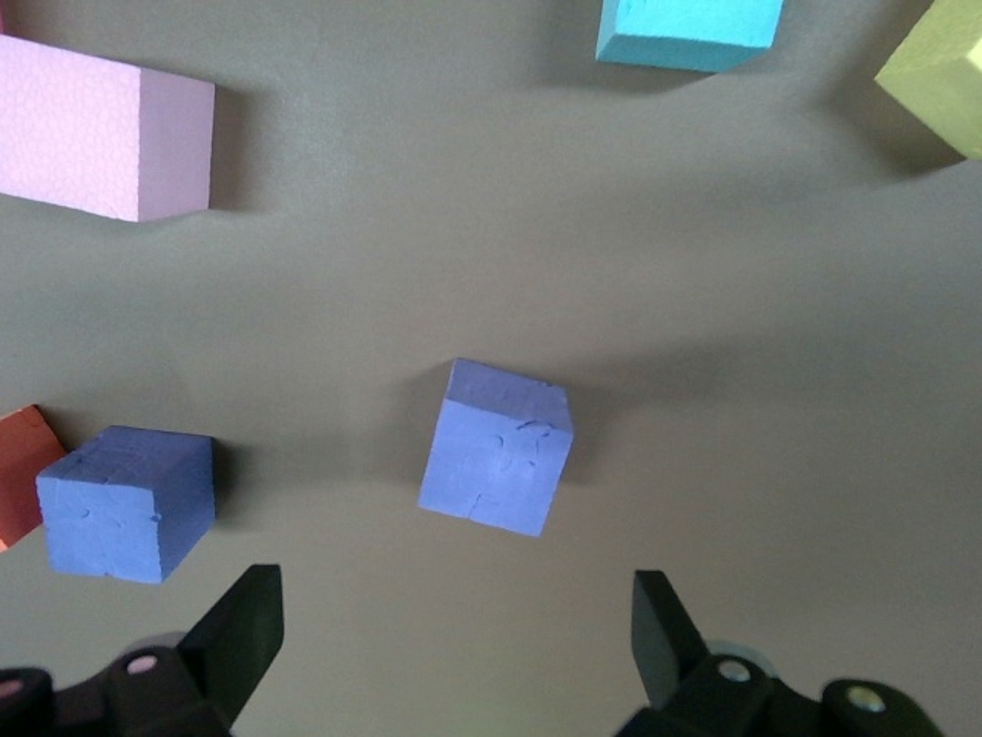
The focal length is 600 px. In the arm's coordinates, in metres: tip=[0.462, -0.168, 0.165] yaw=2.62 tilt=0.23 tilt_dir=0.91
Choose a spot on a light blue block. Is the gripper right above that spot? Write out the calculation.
Light blue block: pixel (502, 438)
Where the gripper would land: (480, 435)
Gap right in the image ≈ 0.010 m
Gap up in the image ≈ -0.002 m
Image right, in the arm's axes = (cos(yaw), sin(yaw)) = (cos(2.62), sin(2.62)) = (-0.867, 0.498)
Image up, in the arm's axes = (-sin(yaw), cos(yaw)) = (-0.498, -0.867)
Move = gap right × image right + gap up × image up = 0.010 × (-0.867, 0.498) + (-0.002) × (-0.498, -0.867) = (-0.008, 0.007) m
Goal = tip + move = (0.462, -0.168) + (-0.008, 0.007) = (0.454, -0.161) m
Distance to move = √((-0.008)² + 0.007²) = 0.011 m
Lined up (within 0.02 m)? 0.011 < 0.02, so yes
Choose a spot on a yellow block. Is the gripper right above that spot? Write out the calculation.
Yellow block: pixel (932, 72)
Where the gripper would land: (480, 435)
Gap right in the image ≈ 0.188 m
Gap up in the image ≈ 0.149 m
Image right, in the arm's axes = (cos(yaw), sin(yaw)) = (cos(2.62), sin(2.62)) = (-0.867, 0.498)
Image up, in the arm's axes = (-sin(yaw), cos(yaw)) = (-0.498, -0.867)
Move = gap right × image right + gap up × image up = 0.188 × (-0.867, 0.498) + 0.149 × (-0.498, -0.867) = (-0.237, -0.036) m
Goal = tip + move = (0.462, -0.168) + (-0.237, -0.036) = (0.225, -0.204) m
Distance to move = √((-0.237)² + (-0.036)²) = 0.240 m
Lined up (within 0.02 m)? 0.240 ≥ 0.02, so no
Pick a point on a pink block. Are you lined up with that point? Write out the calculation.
Pink block: pixel (103, 137)
Where the gripper would land: (480, 435)
Gap right in the image ≈ -0.144 m
Gap up in the image ≈ 0.131 m
Image right, in the arm's axes = (cos(yaw), sin(yaw)) = (cos(2.62), sin(2.62)) = (-0.867, 0.498)
Image up, in the arm's axes = (-sin(yaw), cos(yaw)) = (-0.498, -0.867)
Move = gap right × image right + gap up × image up = -0.144 × (-0.867, 0.498) + 0.131 × (-0.498, -0.867) = (0.060, -0.185) m
Goal = tip + move = (0.462, -0.168) + (0.060, -0.185) = (0.522, -0.353) m
Distance to move = √(0.060² + (-0.185)²) = 0.194 m
Lined up (within 0.02 m)? 0.194 ≥ 0.02, so no
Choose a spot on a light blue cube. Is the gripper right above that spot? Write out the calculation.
Light blue cube: pixel (677, 34)
Where the gripper would land: (480, 435)
Gap right in the image ≈ 0.078 m
Gap up in the image ≈ 0.160 m
Image right, in the arm's axes = (cos(yaw), sin(yaw)) = (cos(2.62), sin(2.62)) = (-0.867, 0.498)
Image up, in the arm's axes = (-sin(yaw), cos(yaw)) = (-0.498, -0.867)
Move = gap right × image right + gap up × image up = 0.078 × (-0.867, 0.498) + 0.160 × (-0.498, -0.867) = (-0.147, -0.100) m
Goal = tip + move = (0.462, -0.168) + (-0.147, -0.100) = (0.315, -0.268) m
Distance to move = √((-0.147)² + (-0.100)²) = 0.178 m
Lined up (within 0.02 m)? 0.178 ≥ 0.02, so no
